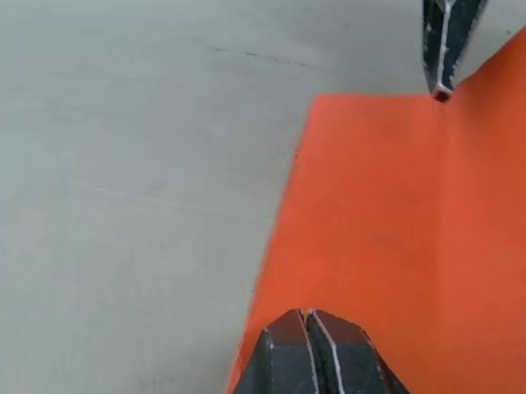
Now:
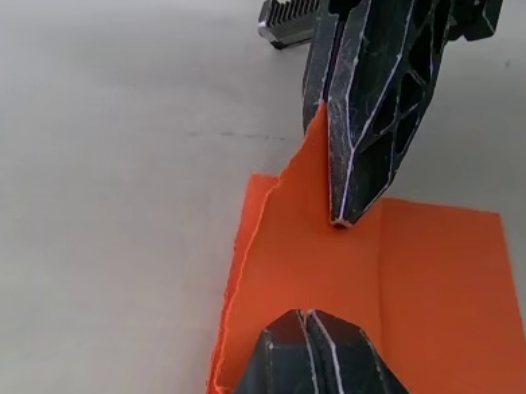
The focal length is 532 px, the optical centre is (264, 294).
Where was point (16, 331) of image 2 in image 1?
[9, 215]
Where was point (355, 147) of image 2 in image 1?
moved
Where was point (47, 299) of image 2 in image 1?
[44, 189]
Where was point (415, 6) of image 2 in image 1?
out of view
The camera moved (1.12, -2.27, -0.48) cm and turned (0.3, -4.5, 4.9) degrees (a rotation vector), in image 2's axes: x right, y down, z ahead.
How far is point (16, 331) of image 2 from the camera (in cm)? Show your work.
Match in image 1: (9, 215)
Lens distortion: small
Corrected for the turn = (9, 215) rotated by (-0.3, 4.5, -4.9) degrees = (53, 240)
Parallax in y = 240 - 331 = -91 px
Pixels from centre = 240 - 294 = -54 px
Depth = (focal length × move down - pixels from centre × move ahead) / parallax = (532 × (-2.27) - (-54) × (-0.48)) / (-91) = (-1207.64 - 25.92) / (-91) = -1233.56 / (-91) = 13.6 cm
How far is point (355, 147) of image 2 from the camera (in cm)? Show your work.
Match in image 1: it moved, so can't triangulate
Estimated depth ≈ 12.3 cm
